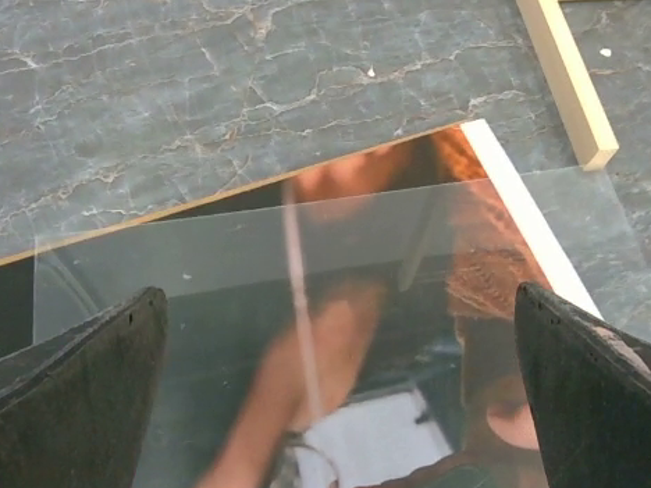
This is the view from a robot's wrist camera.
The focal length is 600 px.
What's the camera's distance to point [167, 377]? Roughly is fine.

28 cm

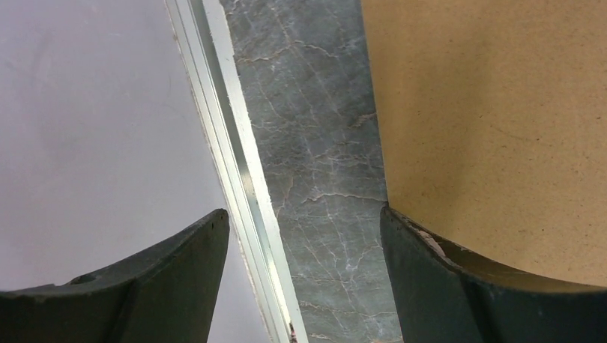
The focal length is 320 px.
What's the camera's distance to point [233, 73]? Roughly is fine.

16 cm

